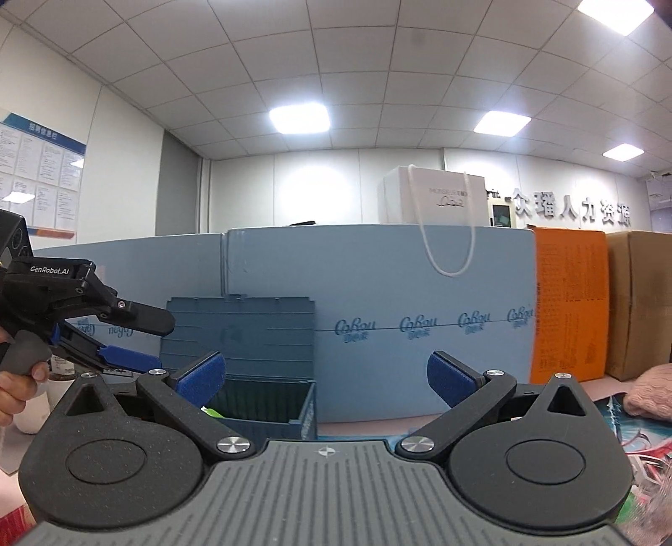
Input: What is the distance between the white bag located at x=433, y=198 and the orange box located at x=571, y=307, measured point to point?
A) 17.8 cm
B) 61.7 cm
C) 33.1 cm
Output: C)
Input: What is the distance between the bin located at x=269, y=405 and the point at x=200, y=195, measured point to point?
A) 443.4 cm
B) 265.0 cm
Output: A)
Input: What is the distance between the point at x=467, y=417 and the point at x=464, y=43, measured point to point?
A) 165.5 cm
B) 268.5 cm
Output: B)
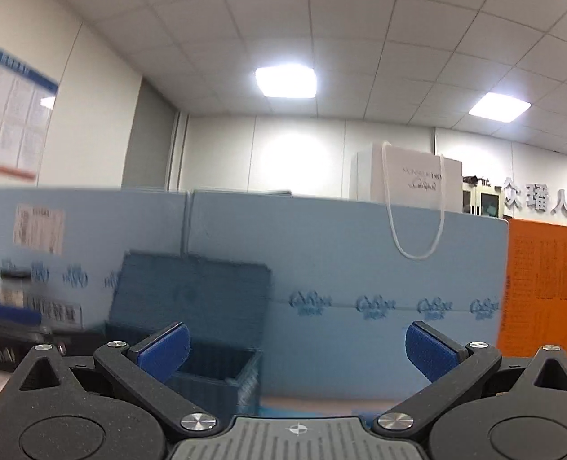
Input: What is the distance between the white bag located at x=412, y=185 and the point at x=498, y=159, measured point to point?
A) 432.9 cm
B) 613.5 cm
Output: A)
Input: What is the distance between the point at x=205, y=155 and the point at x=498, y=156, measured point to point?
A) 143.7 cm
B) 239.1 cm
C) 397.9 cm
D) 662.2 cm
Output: C)
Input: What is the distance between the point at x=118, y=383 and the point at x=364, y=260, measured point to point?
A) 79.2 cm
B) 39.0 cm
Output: B)
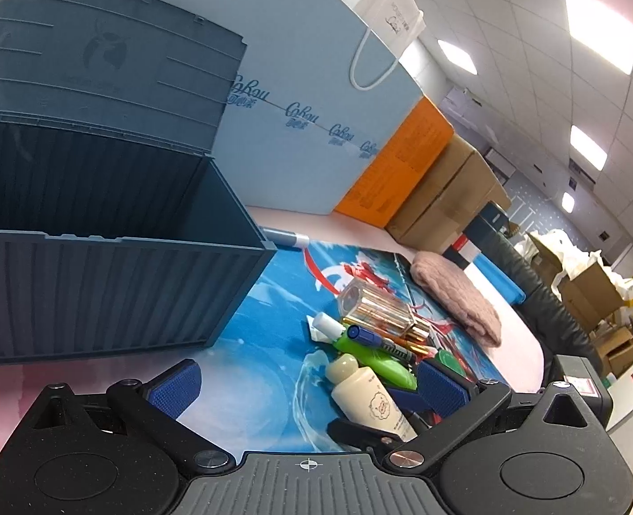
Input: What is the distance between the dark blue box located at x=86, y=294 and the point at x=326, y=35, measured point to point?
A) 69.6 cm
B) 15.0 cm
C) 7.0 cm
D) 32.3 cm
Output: D)
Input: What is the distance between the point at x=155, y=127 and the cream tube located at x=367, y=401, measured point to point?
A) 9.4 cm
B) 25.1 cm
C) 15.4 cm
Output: B)
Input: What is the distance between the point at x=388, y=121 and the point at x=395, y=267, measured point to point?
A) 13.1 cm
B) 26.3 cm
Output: B)
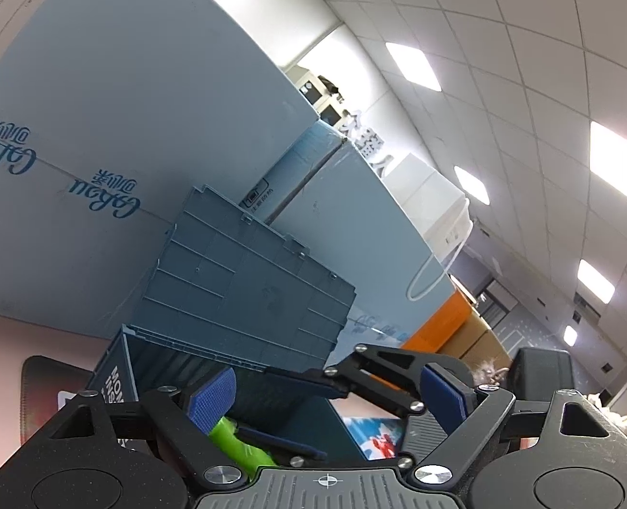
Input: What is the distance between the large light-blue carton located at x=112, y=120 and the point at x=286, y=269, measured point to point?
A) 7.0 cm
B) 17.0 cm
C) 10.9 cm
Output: B)
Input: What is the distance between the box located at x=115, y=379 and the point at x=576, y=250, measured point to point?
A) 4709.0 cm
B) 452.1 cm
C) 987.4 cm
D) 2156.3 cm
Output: B)
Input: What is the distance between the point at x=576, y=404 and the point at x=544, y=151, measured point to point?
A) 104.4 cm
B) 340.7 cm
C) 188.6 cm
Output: B)
